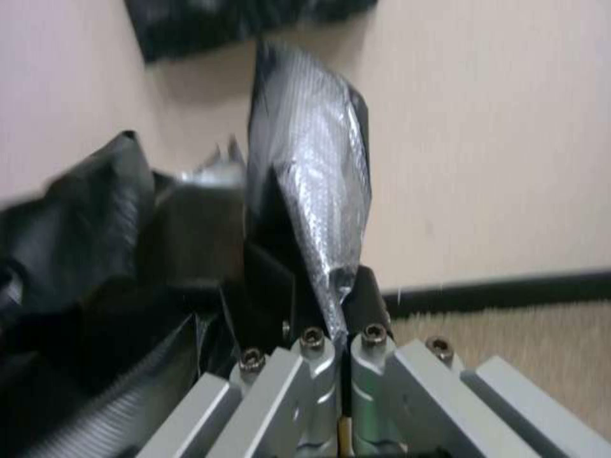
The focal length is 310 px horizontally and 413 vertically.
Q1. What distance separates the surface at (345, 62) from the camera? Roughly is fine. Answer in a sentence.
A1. That's 18 in.

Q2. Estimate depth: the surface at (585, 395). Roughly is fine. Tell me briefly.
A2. Roughly 19 in.

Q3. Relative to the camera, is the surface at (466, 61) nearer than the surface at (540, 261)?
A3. Yep

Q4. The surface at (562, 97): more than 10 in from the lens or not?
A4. Yep

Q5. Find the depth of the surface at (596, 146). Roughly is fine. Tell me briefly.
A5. 21 in or so.

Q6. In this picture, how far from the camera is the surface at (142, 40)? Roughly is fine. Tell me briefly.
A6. Somewhere near 16 in.

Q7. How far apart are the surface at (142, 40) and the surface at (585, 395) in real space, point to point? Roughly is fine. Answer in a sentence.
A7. The distance is about 30 in.

